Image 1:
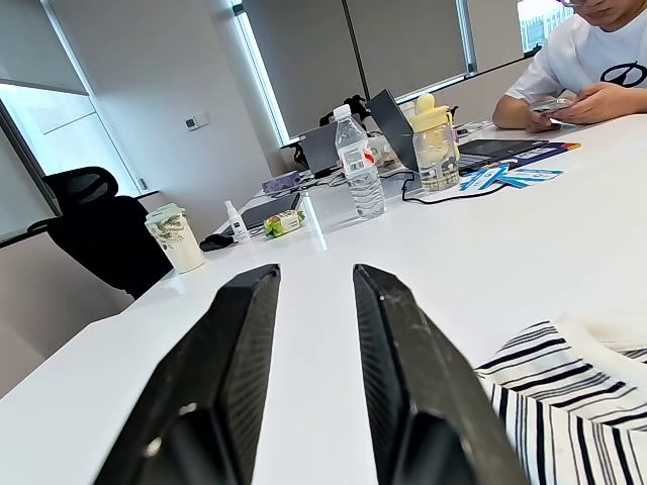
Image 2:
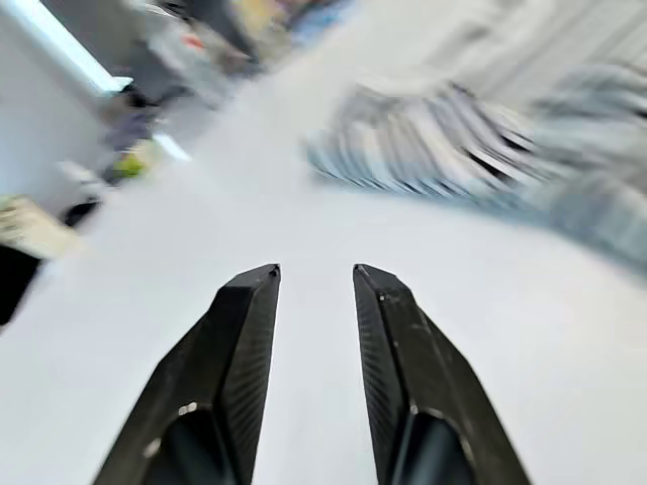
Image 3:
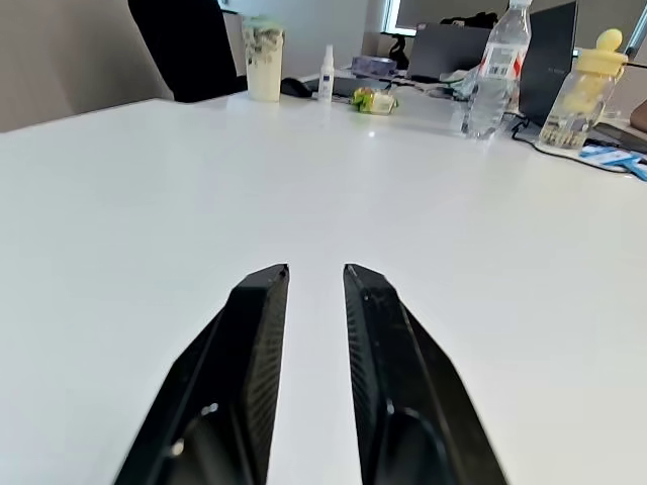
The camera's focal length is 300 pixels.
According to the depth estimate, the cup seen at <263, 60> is 60 cm from the camera.
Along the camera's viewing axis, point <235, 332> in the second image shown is 6 cm out.
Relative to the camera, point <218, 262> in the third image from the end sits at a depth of 73 cm.
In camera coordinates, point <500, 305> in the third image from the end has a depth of 27 cm.
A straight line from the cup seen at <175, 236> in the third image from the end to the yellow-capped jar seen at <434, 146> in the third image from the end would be 58 cm long.
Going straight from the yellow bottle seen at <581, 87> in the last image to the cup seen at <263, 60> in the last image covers 57 cm.
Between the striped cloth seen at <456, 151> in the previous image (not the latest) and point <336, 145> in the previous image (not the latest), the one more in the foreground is the striped cloth seen at <456, 151> in the previous image (not the latest).
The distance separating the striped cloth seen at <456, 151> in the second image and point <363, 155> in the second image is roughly 7 cm.
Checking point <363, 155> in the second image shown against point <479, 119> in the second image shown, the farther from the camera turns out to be point <363, 155> in the second image shown.
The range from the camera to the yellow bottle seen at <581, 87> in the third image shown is 51 cm.
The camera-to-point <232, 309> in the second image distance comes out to 7 cm.
